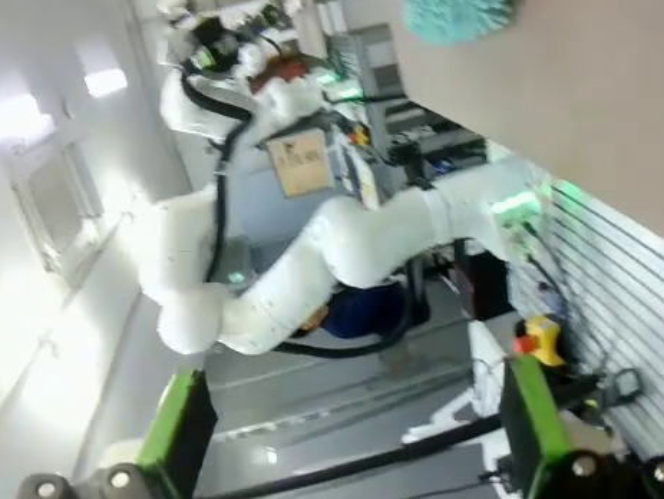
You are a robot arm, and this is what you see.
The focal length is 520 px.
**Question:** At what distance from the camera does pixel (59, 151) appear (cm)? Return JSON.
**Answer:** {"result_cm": 308.1}

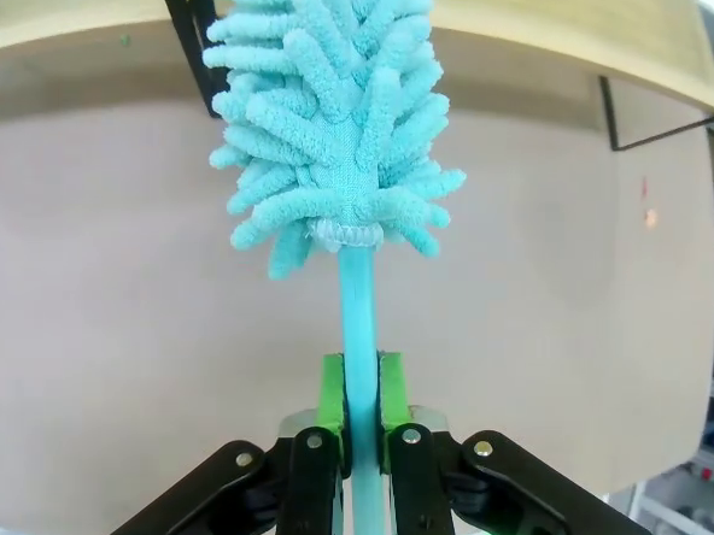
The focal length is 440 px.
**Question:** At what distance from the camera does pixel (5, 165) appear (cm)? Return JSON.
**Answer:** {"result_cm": 29.9}

